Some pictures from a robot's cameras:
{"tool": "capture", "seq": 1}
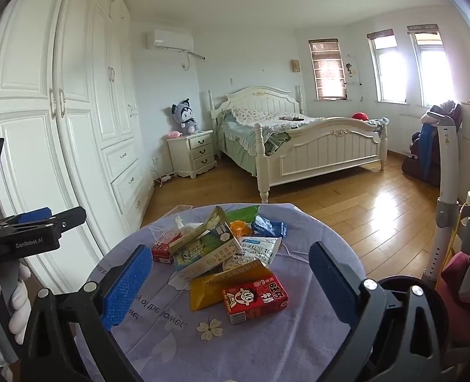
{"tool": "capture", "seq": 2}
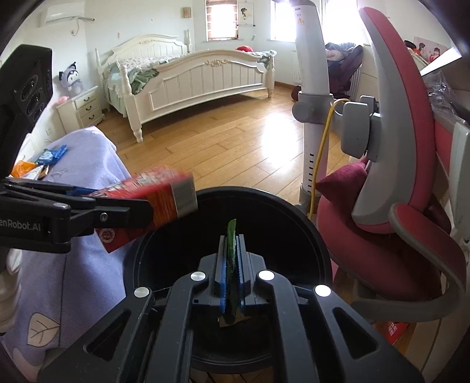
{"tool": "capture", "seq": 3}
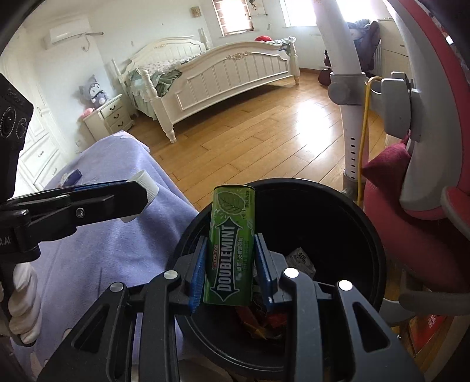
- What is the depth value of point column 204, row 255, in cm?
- About 10.4 centimetres
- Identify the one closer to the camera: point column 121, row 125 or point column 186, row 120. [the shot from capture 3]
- Point column 186, row 120
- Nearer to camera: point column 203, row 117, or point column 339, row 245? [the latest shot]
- Point column 339, row 245
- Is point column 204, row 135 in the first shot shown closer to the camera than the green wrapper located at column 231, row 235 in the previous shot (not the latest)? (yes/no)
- No
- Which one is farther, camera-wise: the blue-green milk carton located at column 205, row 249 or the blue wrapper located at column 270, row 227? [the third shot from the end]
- The blue wrapper
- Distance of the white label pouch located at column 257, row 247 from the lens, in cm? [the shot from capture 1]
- About 34.6 centimetres
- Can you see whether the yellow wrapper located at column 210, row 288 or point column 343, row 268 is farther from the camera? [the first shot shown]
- The yellow wrapper located at column 210, row 288
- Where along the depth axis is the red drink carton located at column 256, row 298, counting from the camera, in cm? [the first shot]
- About 24.6 centimetres
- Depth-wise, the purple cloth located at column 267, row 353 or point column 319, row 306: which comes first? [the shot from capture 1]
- The purple cloth located at column 267, row 353
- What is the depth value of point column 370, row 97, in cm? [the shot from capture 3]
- About 20.8 centimetres
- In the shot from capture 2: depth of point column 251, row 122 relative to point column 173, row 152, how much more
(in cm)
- About 35.5 centimetres
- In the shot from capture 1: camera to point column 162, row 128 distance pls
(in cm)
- About 267.9 centimetres
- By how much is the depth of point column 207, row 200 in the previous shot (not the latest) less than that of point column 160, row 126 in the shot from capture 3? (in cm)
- 166.4 centimetres
